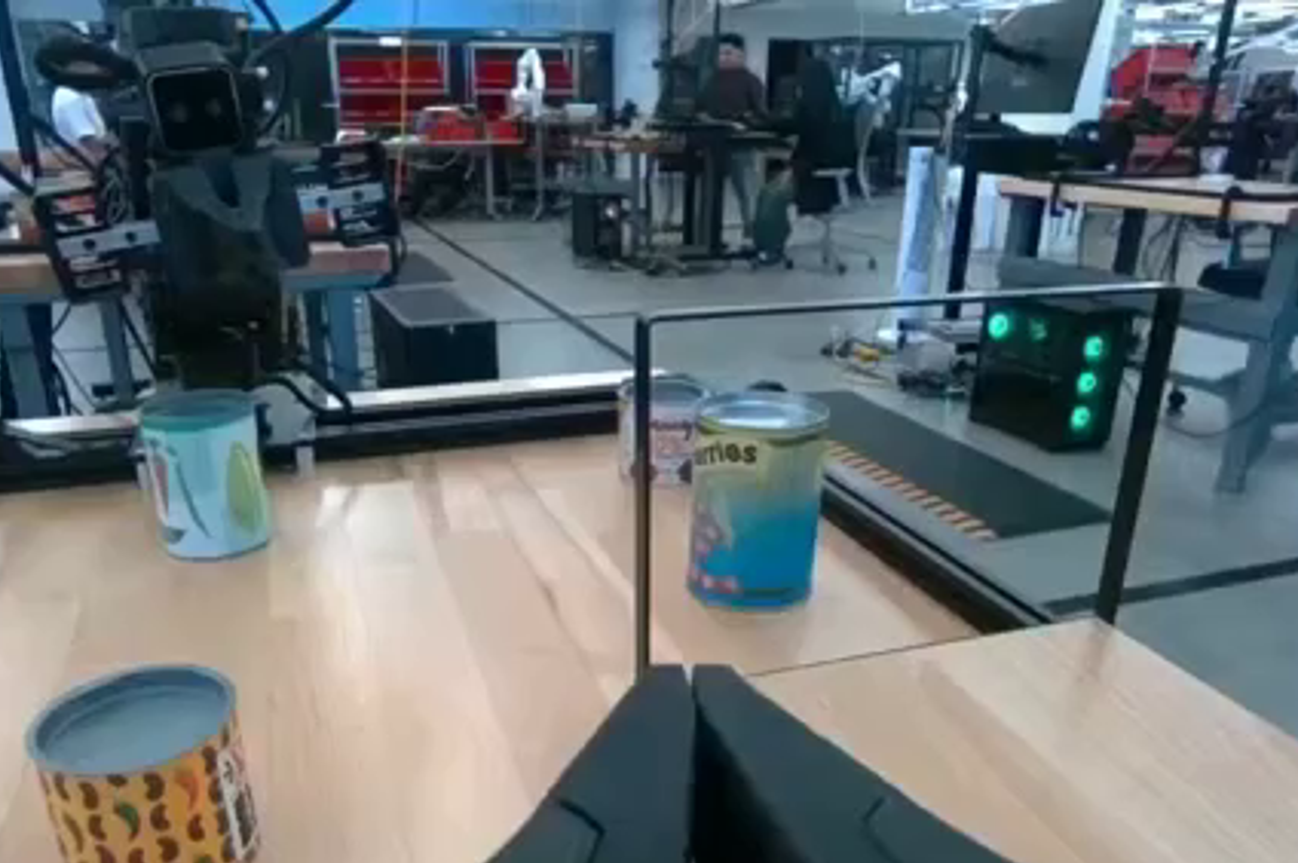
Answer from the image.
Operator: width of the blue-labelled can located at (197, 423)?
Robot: ~0.065m
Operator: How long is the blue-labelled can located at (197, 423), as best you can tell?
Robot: ~0.099m
